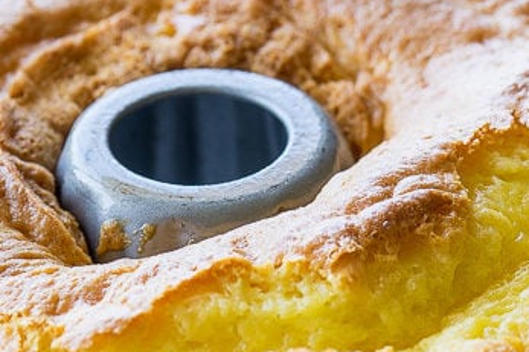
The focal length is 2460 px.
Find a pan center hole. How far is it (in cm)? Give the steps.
Position in the image: (197, 137)
Edges: (107, 139), (288, 136)
Size in the image = √((288 - 107)² + (139 - 136)²) = 181 px
True size ≈ 3.6 cm
Depth = focal length × true size / size in the image = 2460 × 3.6 / 181 = 48.9 cm
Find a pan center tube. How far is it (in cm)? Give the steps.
Position in the image: (194, 157)
Edges: (57, 188), (334, 127)
Size in the image = √((334 - 57)² + (188 - 127)²) = 284 px
True size ≈ 5.5 cm
Depth = focal length × true size / size in the image = 2460 × 5.5 / 284 = 47.6 cm
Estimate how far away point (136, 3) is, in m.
0.509
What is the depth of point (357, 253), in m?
0.445
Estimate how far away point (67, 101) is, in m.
0.492
